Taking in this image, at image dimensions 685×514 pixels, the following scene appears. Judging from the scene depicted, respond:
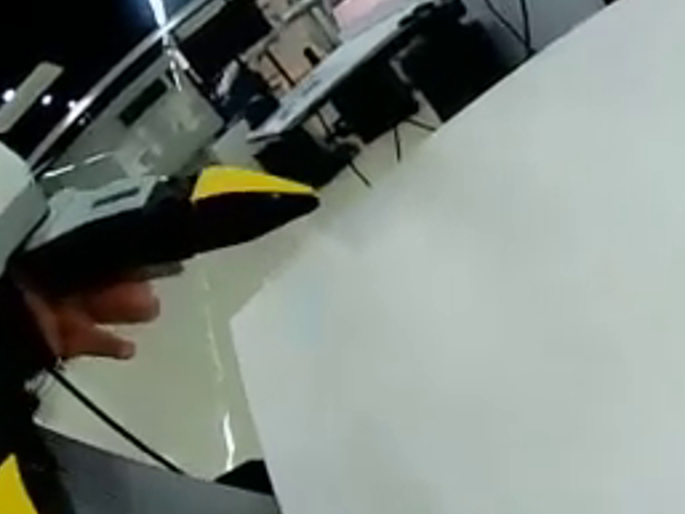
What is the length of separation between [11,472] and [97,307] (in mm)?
126

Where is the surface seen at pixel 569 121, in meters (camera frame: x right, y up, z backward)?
(0.166, 0.108, -0.398)

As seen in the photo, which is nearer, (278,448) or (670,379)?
(670,379)

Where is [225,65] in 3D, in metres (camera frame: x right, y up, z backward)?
(-0.833, 1.285, -3.609)

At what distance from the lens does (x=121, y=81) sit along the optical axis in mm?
5439

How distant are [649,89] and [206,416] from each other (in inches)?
91.56

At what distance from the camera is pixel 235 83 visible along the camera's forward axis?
3.926 m

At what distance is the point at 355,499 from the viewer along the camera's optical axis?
0.804ft

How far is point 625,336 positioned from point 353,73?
0.512 metres

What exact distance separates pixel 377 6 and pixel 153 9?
17.131 ft

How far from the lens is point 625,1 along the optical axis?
1.872ft

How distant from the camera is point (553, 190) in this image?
1.093 feet

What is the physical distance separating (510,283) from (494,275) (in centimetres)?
1.7

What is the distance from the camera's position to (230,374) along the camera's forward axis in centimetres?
254.8

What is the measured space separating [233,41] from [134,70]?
2.487 metres

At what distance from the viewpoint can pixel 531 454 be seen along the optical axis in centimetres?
19.5

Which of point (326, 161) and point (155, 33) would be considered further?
point (155, 33)

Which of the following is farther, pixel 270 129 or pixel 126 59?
pixel 126 59

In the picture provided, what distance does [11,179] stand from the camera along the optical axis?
20.4cm

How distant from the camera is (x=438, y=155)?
0.517 metres

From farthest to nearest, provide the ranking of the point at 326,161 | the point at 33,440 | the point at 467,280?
the point at 326,161
the point at 467,280
the point at 33,440

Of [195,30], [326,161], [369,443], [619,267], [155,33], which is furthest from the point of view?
[155,33]

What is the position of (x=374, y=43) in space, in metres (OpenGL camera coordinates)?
(0.028, 0.260, -0.656)
